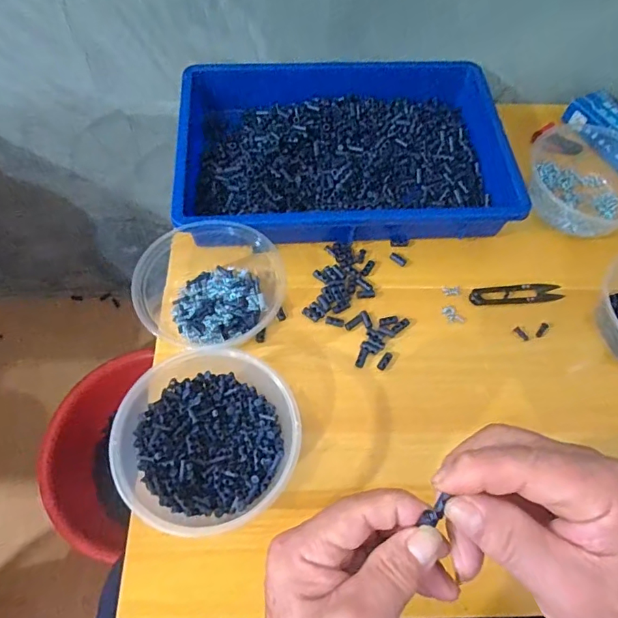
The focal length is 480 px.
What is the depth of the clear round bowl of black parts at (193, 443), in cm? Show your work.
Edges: (108, 443), (301, 442)
Real size ≈ 16.0 cm
Apparent size = √((301 - 108)² + (443 - 442)²) = 193 px
Depth = focal length × real size / apparent size = 480 × 16.0 / 193 = 39.8 cm
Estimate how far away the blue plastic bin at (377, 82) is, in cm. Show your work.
Edges: (172, 180), (522, 176)
Real size ≈ 40.9 cm
Apparent size = √((522 - 172)² + (180 - 176)²) = 350 px
Depth = focal length × real size / apparent size = 480 × 40.9 / 350 = 56.1 cm
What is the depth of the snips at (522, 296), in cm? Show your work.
Edges: (468, 298), (563, 294)
Real size ≈ 10.0 cm
Apparent size = √((563 - 468)² + (298 - 294)²) = 95 px
Depth = focal length × real size / apparent size = 480 × 10.0 / 95 = 50.5 cm
